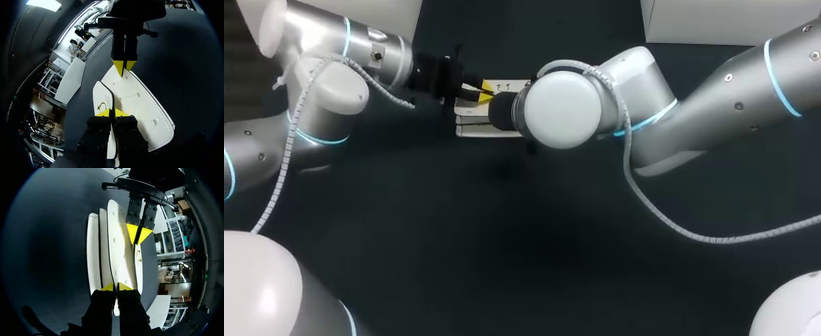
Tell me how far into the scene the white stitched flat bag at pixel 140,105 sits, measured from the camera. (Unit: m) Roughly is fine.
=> about 0.1 meters
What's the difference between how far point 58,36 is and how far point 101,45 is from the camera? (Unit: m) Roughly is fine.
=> about 2.7 meters
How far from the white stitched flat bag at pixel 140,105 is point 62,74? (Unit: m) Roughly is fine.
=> about 4.9 meters
